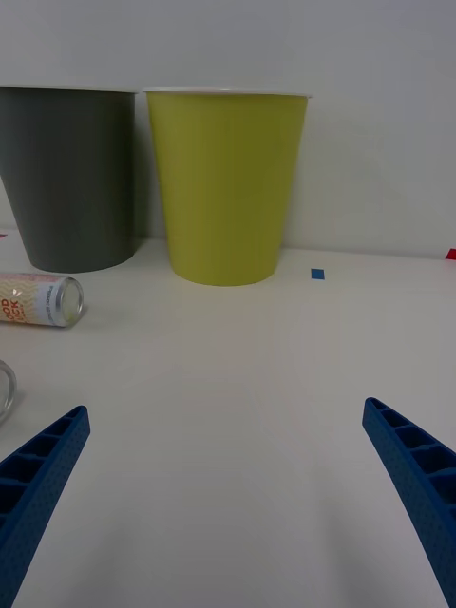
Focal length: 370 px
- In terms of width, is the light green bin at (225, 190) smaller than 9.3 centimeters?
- No
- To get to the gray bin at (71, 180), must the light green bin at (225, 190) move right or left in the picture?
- Left
